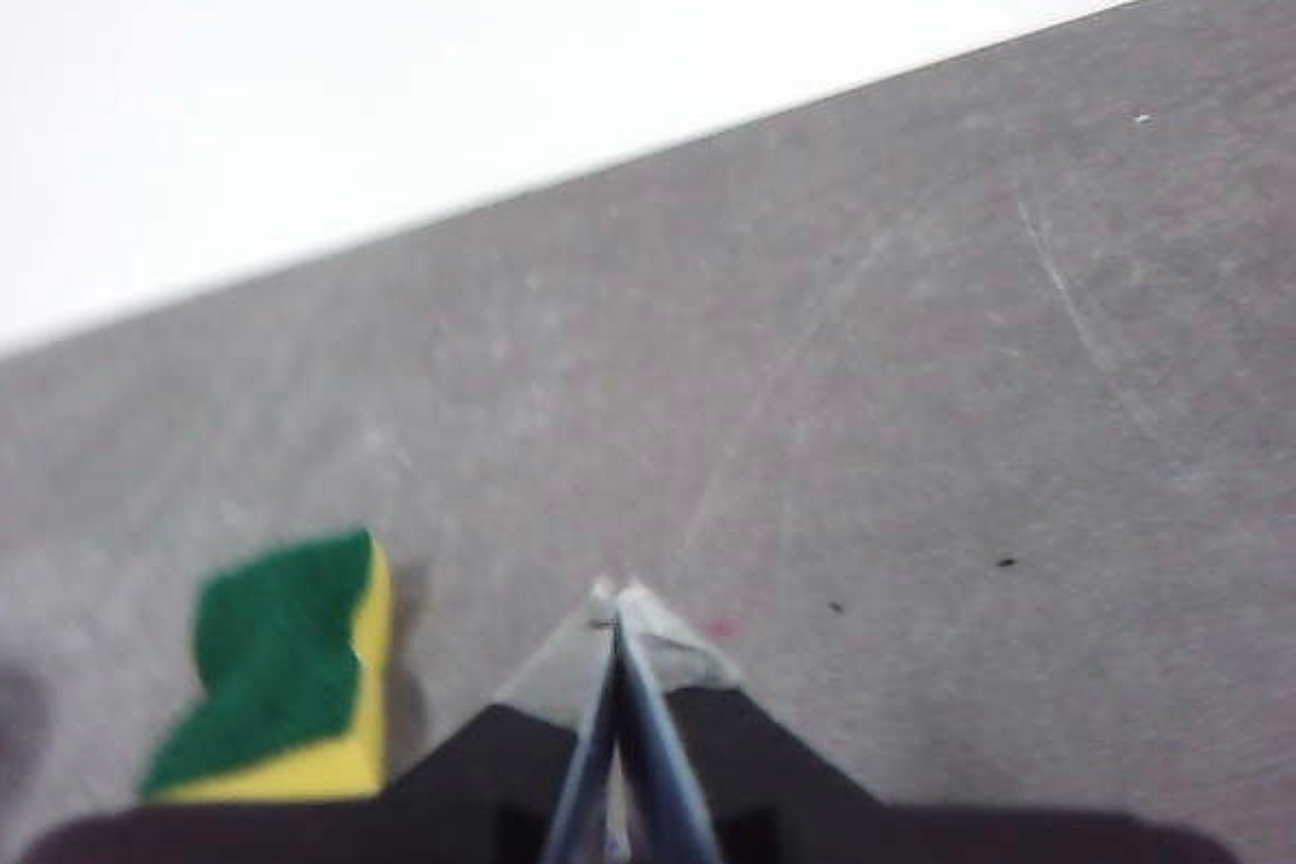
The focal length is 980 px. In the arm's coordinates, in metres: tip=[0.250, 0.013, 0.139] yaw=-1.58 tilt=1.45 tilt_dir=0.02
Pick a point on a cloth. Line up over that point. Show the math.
Cloth: at (278, 665)
Where the gripper would land: below the picture
Offset right in the picture: about -0.135 m
Offset up in the picture: about 0.134 m
Picture right, in the arm's axes = (cos(yaw), sin(yaw)) = (cos(-1.58), sin(-1.58)) = (-0.009, -1.000)
Picture up, in the arm's axes = (-sin(yaw), cos(yaw)) = (1.000, -0.009)
Move = offset right * picture right + offset up * picture up = -0.135 * (-0.009, -1.000) + 0.134 * (1.000, -0.009) = (0.135, 0.134) m
New position = tip + move = (0.250, 0.013) + (0.135, 0.134) = (0.385, 0.147) m
Distance to move = sqrt(0.135^2 + 0.134^2) = 0.190 m
Lined up to begin with (within 0.02 m)? 0.190 >= 0.02, so no
